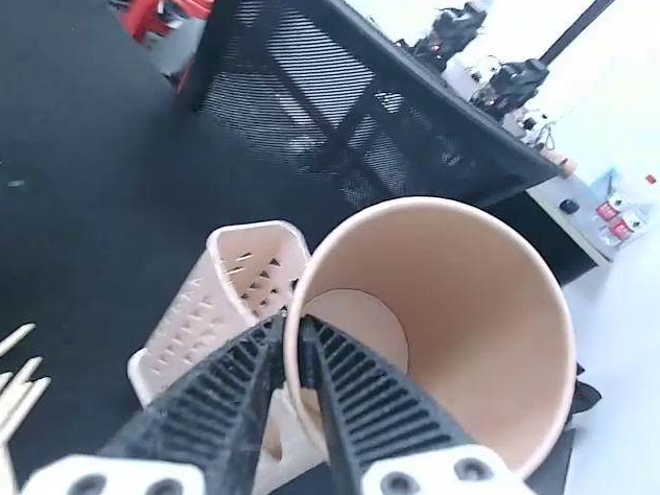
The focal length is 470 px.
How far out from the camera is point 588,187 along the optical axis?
1.816 meters

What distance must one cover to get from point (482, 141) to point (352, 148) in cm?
16.0

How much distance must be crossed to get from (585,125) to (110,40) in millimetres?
1678

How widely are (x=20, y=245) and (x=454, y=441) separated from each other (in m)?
0.384

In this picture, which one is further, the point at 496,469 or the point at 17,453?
the point at 17,453

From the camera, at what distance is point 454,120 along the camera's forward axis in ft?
1.742

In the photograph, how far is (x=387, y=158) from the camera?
0.611m

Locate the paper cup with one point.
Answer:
[455,310]

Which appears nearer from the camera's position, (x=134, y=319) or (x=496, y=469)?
(x=496, y=469)

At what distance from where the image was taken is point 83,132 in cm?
46.6

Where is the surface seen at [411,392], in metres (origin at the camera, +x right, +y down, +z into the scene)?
(0.016, 0.029, 0.095)

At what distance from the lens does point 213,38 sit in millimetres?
551

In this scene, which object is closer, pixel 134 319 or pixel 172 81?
pixel 134 319

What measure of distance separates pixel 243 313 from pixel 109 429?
14.9cm

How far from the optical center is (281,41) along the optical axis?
1.741ft

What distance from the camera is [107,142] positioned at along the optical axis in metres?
0.474

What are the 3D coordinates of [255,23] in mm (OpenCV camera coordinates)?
(-83, -250, 527)

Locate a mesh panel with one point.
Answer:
(340, 112)

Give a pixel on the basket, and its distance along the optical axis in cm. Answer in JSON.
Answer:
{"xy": [220, 300], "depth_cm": 27.3}

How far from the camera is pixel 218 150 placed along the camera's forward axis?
56.6 cm
